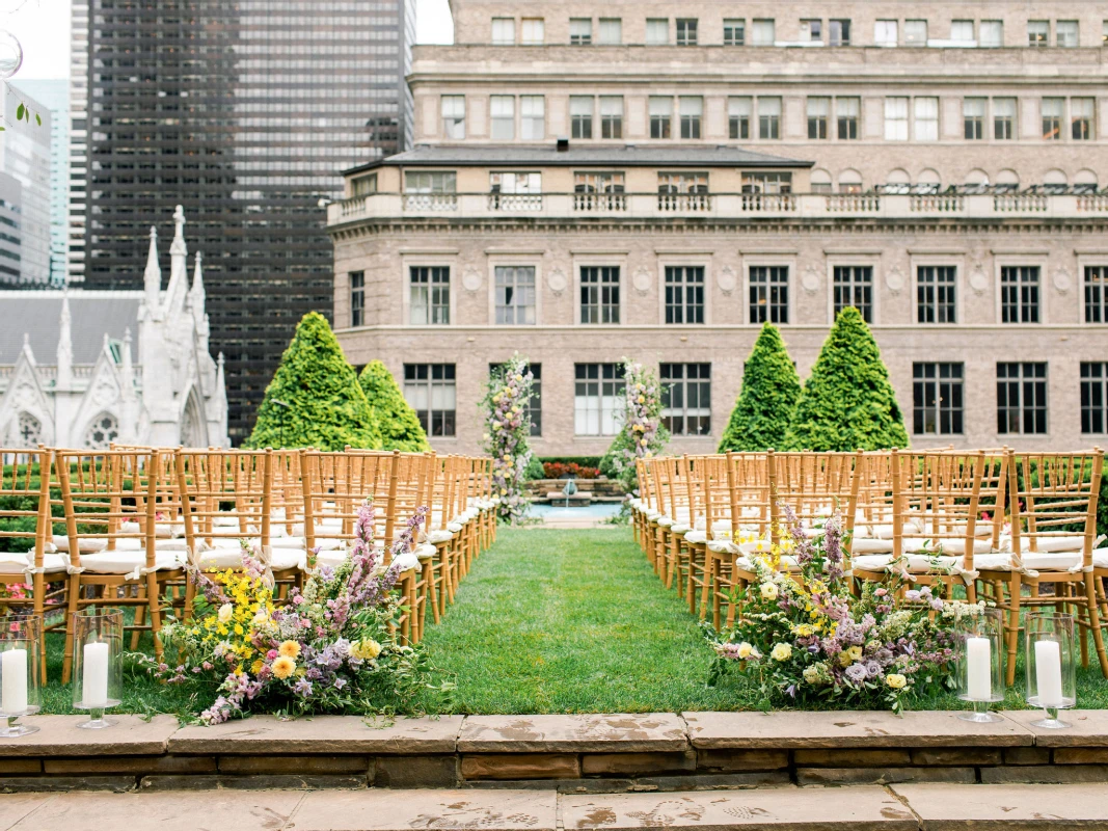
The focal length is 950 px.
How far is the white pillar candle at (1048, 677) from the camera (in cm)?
423.0
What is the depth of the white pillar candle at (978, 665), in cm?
433.2
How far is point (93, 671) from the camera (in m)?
4.254
